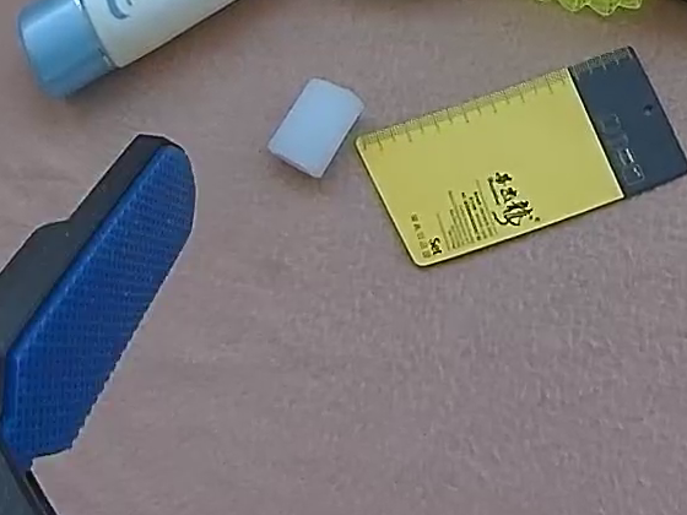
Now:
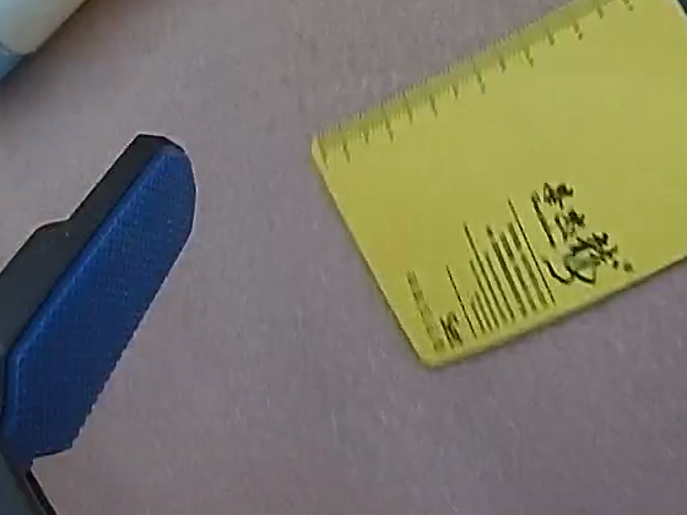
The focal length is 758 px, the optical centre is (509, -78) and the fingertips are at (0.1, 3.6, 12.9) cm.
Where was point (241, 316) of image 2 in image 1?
[293, 242]
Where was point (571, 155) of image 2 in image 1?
[512, 160]
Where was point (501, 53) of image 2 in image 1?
[478, 104]
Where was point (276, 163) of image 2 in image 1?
[322, 154]
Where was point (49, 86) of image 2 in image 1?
[132, 92]
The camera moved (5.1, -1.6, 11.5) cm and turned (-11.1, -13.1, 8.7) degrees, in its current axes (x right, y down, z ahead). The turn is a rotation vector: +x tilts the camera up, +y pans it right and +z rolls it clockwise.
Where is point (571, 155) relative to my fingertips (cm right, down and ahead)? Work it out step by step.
In image 1: (512, 160)
Lens distortion: small
With the camera's turn undone = (512, 160) rotated by (11.1, 13.1, -8.7) degrees = (710, -5)
Shift in y = -5 - 155 = -160 px
Pixels from centre = -5 - (-78) = 73 px
Depth = (focal length * move down - pixels from centre * move ahead) / shift = (758 * (-1.6) - 73 * 11.5) / (-160) = (-1212.8 - 839.5) / (-160) = -2052.3 / (-160) = 12.8 cm
Right of the camera ≈ 1.1 cm
Down from the camera ≈ 4.1 cm
Offset = (right, down, depth) - fingertips = (1.1, 4.1, 12.8) - (0.1, 3.6, 12.9) = (1.0, 0.5, -0.1) cm
Is that point where the fingertips would close? yes
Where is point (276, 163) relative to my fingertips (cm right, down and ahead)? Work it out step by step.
In image 1: (322, 154)
Lens distortion: significant, but it mostly cancels in the depth
With the camera's turn undone = (322, 154) rotated by (11.1, 13.1, -8.7) degrees = (526, 8)
Shift in x = 526 - 276 = 250 px
Pixels from centre = 526 - 509 = 17 px
Depth = (focal length * move right - pixels from centre * move ahead) / shift = (758 * 5.1 - 17 * 11.5) / 250 = (3865.8 - 195.5) / 250 = 3670.3 / 250 = 14.7 cm
Right of the camera ≈ -4.9 cm
Down from the camera ≈ 5.0 cm
Offset = (right, down, depth) - fingertips = (-4.9, 5.0, 14.7) - (0.1, 3.6, 12.9) = (-5.0, 1.4, 1.8) cm
Is that point where the fingertips would close? maybe
